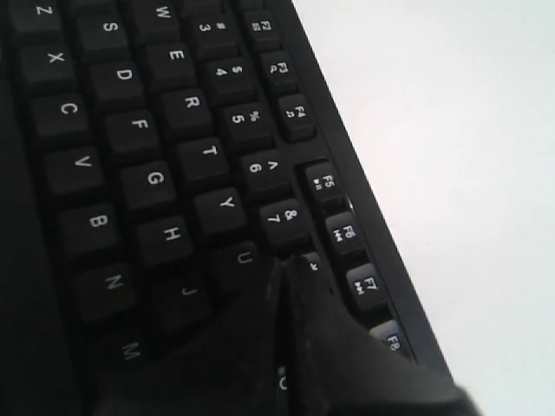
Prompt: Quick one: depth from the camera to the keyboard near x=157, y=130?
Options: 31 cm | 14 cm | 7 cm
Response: 14 cm

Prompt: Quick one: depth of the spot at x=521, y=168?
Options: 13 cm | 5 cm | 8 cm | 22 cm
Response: 22 cm

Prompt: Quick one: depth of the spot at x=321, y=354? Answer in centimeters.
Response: 7 cm.

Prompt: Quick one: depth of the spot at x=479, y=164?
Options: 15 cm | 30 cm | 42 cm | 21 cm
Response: 21 cm

